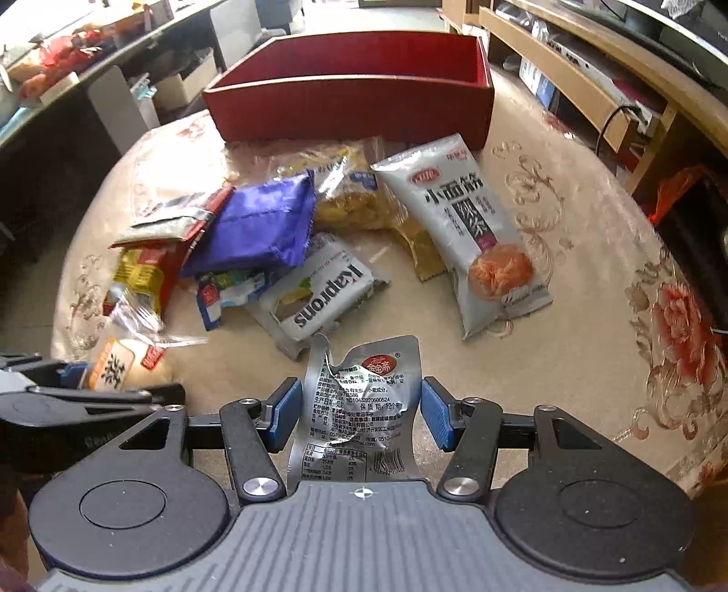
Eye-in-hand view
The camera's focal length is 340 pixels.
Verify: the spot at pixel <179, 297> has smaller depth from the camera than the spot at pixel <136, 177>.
Yes.
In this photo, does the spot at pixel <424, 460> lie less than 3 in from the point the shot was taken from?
No.
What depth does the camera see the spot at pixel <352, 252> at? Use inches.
About 8.5 in.
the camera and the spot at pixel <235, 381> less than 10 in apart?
Yes.
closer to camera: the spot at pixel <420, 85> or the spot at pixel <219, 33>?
The spot at pixel <420, 85>.
